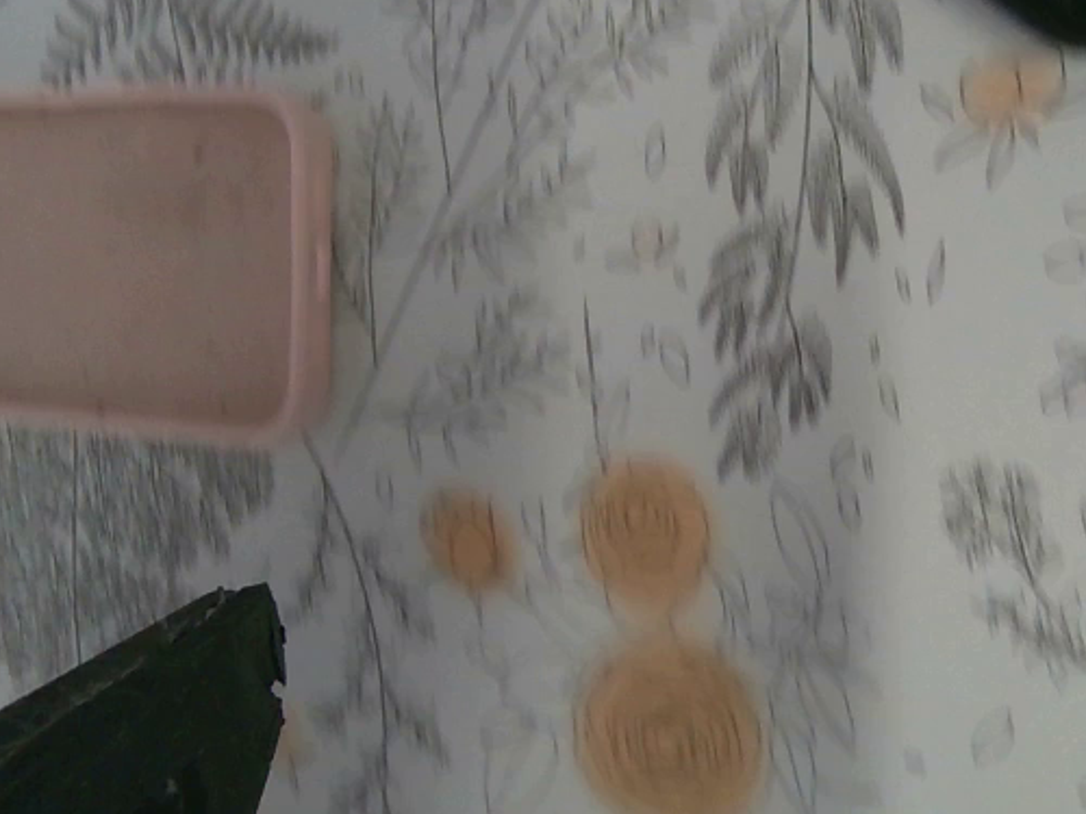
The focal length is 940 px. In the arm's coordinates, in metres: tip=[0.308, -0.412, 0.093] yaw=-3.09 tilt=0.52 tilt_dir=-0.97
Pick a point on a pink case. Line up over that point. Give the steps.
Pink case: pixel (92, 291)
Going straight down, the gripper lands at: (826, 485)
Offset right in the image ≈ -0.167 m
Offset up in the image ≈ 0.039 m
Image right, in the arm's axes = (cos(yaw), sin(yaw)) = (cos(-3.09), sin(-3.09)) = (-0.999, -0.052)
Image up, in the arm's axes = (-sin(yaw), cos(yaw)) = (0.052, -0.999)
Move = offset right × image right + offset up × image up = -0.167 × (-0.999, -0.052) + 0.039 × (0.052, -0.999) = (0.169, -0.030) m
Target = tip + move = (0.308, -0.412) + (0.169, -0.030) = (0.477, -0.442) m
Distance to move = √(0.169² + (-0.030)²) = 0.172 m
Lined up to begin with (within 0.02 m)? 0.172 ≥ 0.02, so no
